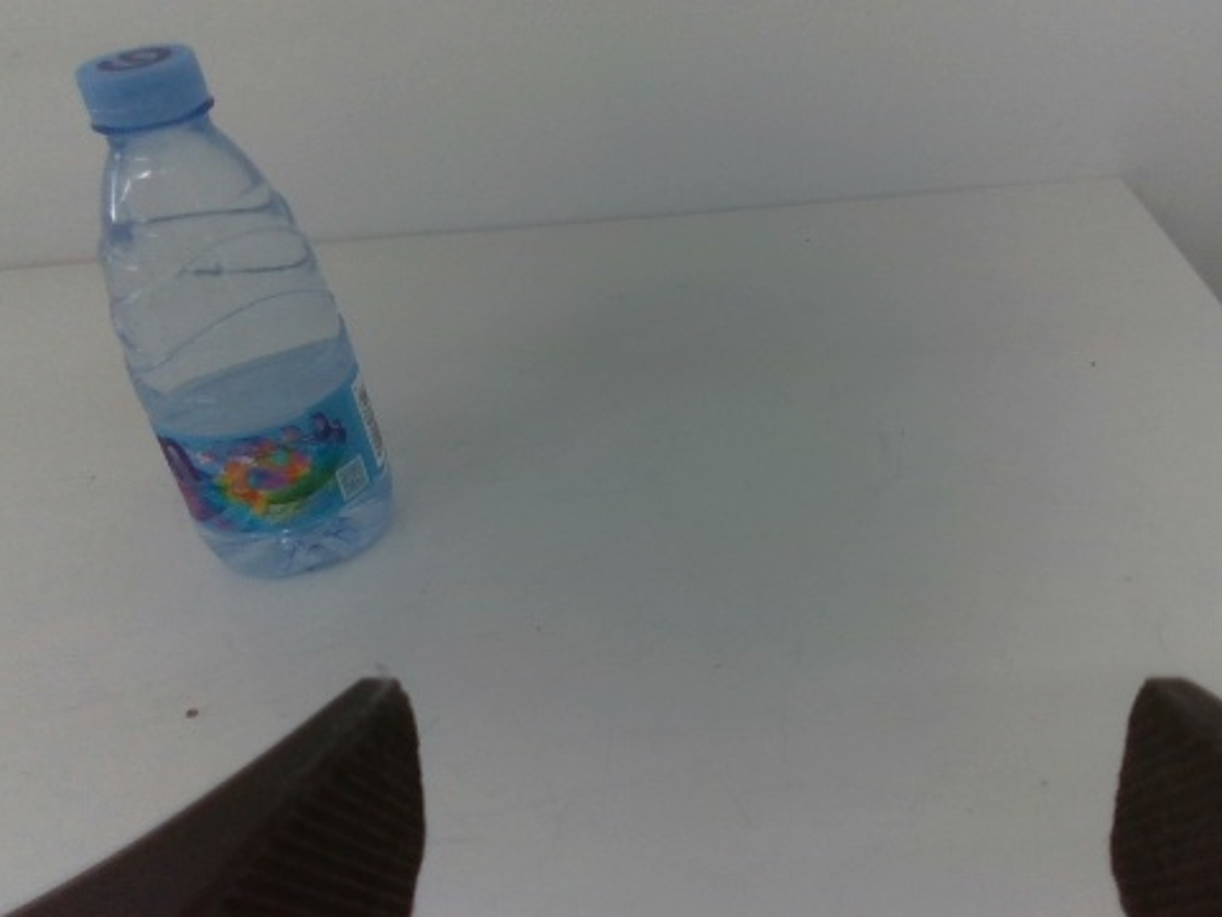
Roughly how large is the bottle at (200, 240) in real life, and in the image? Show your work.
Physical span ≈ 16.2 cm
Opposite edges: (137, 50), (310, 569)
Span in the image = √((310 − 137)² + (569 − 50)²) = 547 px
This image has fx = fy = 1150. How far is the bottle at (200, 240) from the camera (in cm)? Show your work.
Distance from the camera = focal length × physical span ÷ span in the image = 1150 × 16.2 ÷ 547 = 34.1 cm
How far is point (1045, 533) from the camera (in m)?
0.38
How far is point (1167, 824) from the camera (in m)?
0.11
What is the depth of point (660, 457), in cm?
42.9
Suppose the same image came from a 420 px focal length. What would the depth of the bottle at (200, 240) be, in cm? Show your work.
Distance from the camera = focal length × physical span ÷ span in the image = 420 × 16.2 ÷ 547 = 12.4 cm
